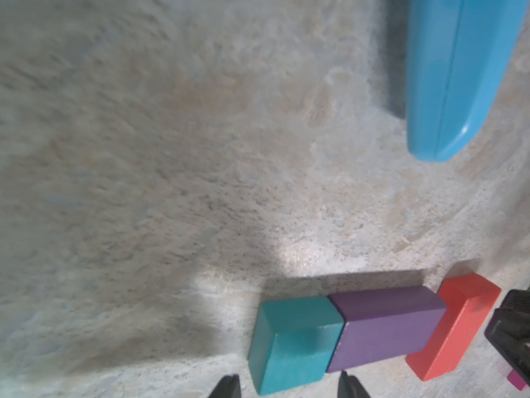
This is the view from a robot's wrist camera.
- Which is closest to the camera between the red block at (x=468, y=293) and the purple block at (x=390, y=318)?
= purple block
- what is distance between the teal block at (x=299, y=325) and the purple block at (x=390, y=318)
Give it in centimetres. Just the number.
= 4.1
- Before I do anything, I need to know how wide the teal block at (x=299, y=325) is. Give it in centimetres. Just the number.
= 3.3
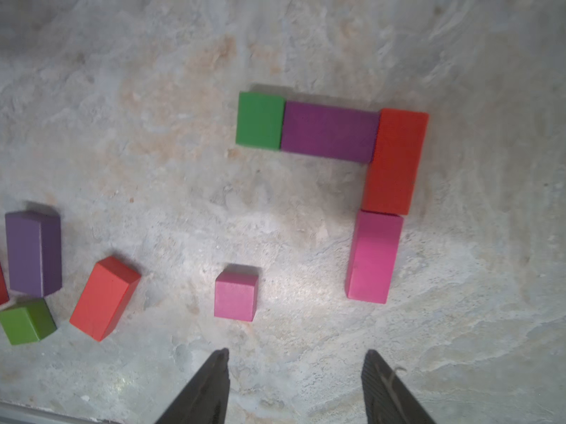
- Which is closest to the camera between the placed green square at (x=260, y=108) and the red block at (x=114, y=280)?
= placed green square
- what is distance between the red block at (x=114, y=280) and the magenta block at (x=378, y=227)
Give it in centimetres. Just the number.
= 20.3
- Before I do anything, I need to know how wide the magenta block at (x=378, y=227) is. Give it in centimetres. Just the number.
= 3.1
